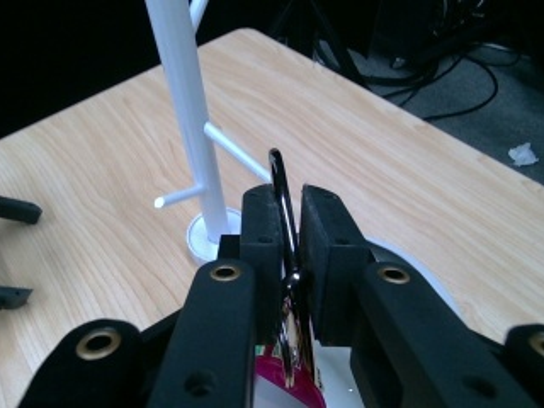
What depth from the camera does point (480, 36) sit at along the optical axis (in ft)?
5.15

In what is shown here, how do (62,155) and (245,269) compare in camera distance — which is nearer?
(245,269)

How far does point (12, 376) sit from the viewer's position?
27.0 centimetres

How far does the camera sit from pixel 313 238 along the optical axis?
0.09m

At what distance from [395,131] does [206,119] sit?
26.4cm

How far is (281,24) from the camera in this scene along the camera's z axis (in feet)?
4.39

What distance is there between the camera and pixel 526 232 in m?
0.33

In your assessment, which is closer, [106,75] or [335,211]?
[335,211]

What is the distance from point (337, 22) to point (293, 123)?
1164mm

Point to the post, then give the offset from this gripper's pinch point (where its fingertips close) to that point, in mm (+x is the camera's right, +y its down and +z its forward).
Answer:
(187, 102), offset (-53, -64, 97)

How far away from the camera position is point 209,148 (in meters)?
0.24

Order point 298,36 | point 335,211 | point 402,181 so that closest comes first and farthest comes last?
1. point 335,211
2. point 402,181
3. point 298,36

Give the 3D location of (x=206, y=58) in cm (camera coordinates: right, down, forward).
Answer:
(-9.5, -21.0, 53.0)

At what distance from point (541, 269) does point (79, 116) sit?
0.52 metres

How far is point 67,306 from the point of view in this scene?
0.30 metres

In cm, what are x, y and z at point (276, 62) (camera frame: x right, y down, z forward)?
(0.6, -19.8, 51.5)

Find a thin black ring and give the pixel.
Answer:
(277,184)

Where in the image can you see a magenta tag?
(279,378)

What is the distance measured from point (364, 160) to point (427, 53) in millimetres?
1293

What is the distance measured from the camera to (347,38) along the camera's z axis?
4.687ft
